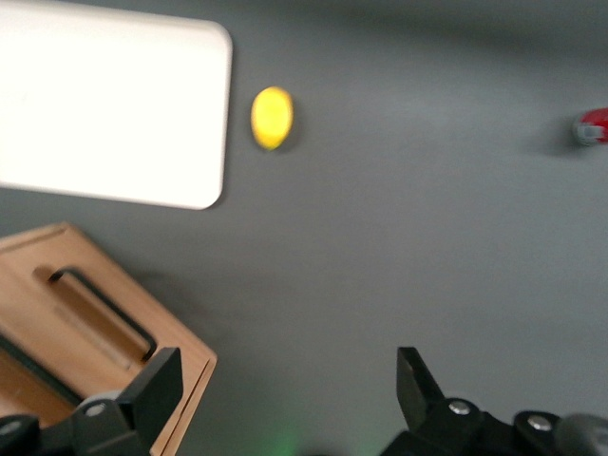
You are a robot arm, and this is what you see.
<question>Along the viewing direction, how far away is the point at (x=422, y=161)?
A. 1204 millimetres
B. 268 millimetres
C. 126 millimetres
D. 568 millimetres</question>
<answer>D</answer>
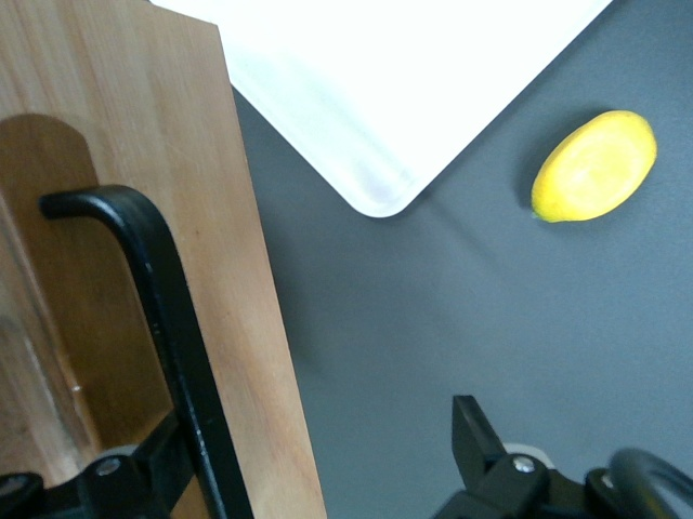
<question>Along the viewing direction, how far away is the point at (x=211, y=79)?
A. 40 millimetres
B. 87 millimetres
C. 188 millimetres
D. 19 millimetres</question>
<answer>C</answer>
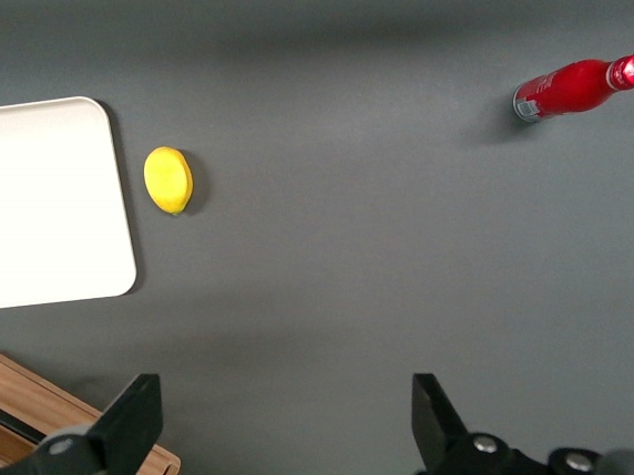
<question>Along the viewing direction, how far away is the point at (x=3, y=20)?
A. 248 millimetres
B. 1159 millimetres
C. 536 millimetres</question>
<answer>C</answer>
